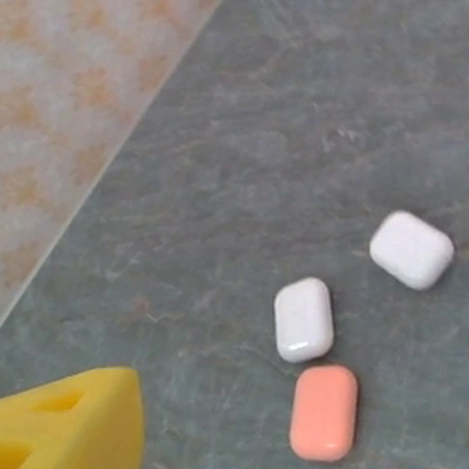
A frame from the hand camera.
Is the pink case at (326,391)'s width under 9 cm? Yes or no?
yes
